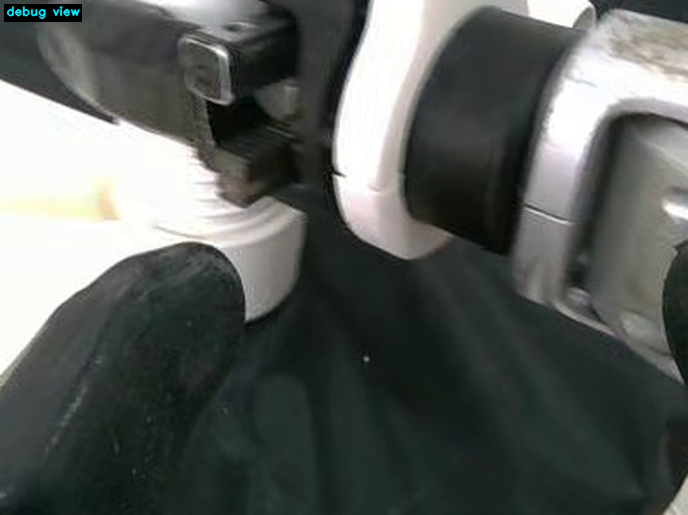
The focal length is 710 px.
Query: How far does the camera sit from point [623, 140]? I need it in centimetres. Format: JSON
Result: {"answer_cm": 10.3}
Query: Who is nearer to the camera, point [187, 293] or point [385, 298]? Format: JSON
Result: {"answer": "point [187, 293]"}
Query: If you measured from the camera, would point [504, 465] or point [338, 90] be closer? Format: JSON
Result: {"answer": "point [338, 90]"}
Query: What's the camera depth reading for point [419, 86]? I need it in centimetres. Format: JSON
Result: {"answer_cm": 11.5}
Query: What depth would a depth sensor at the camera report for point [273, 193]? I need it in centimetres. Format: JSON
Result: {"answer_cm": 14.3}
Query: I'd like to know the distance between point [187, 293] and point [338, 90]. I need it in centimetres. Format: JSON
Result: {"answer_cm": 5.3}
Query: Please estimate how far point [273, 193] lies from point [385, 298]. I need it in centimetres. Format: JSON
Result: {"answer_cm": 7.7}
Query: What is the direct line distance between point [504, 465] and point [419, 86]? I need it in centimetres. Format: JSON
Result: {"answer_cm": 10.1}
